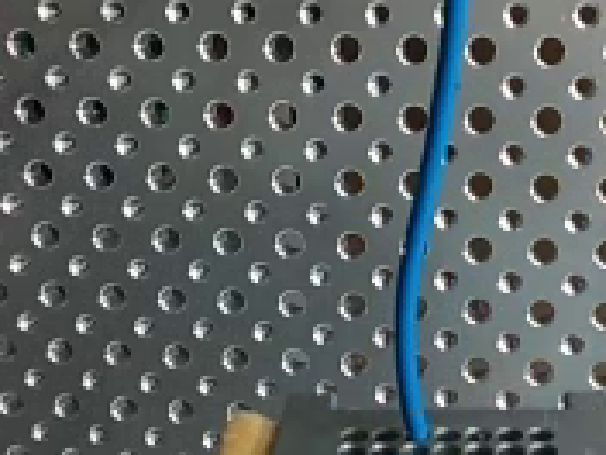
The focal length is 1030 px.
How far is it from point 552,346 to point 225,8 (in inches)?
5.64

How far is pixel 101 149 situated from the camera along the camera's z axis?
0.339 metres

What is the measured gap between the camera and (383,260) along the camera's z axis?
0.326m

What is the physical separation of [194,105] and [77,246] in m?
0.062

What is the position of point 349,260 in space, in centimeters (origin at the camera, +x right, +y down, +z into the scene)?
(1.5, 1.0, 32.8)

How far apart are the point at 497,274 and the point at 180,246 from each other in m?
0.102

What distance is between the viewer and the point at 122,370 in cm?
35.7

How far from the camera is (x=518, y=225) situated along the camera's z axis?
318 mm

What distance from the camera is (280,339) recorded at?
1.117ft

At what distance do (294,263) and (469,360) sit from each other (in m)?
0.064

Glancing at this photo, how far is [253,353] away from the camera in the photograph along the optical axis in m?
0.344

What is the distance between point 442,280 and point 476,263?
13mm

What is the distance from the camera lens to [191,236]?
338mm

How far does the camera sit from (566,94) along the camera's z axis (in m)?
0.301

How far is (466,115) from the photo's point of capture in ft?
1.018

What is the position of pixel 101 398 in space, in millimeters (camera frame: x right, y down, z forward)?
(-68, 58, 361)

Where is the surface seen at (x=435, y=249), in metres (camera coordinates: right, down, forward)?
(0.041, 0.007, 0.321)

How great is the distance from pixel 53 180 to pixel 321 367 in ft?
0.339
